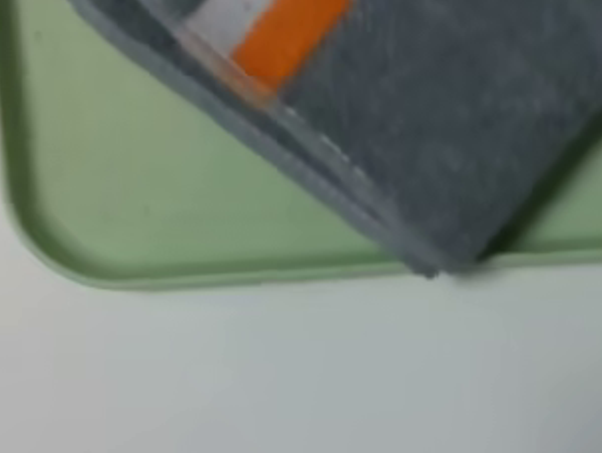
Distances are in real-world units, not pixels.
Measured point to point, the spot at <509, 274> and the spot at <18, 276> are 5.9 inches apart.
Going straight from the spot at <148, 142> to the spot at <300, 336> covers 2.9 inches.
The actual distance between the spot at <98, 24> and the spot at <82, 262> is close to 2.8 inches.
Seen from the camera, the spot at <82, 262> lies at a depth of 14.9 inches.
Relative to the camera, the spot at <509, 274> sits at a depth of 14.2 inches.
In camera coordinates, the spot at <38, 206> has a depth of 14.8 inches.
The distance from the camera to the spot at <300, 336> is 14.6 inches.
